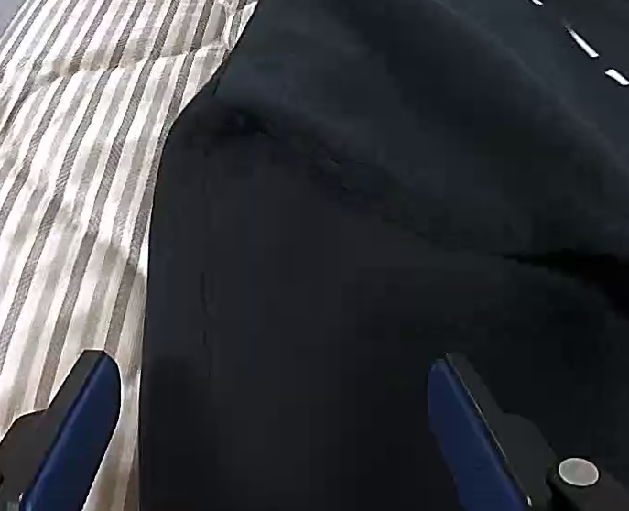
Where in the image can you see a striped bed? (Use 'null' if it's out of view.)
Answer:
[27, 165]
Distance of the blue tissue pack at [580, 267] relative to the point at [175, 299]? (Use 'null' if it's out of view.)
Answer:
null
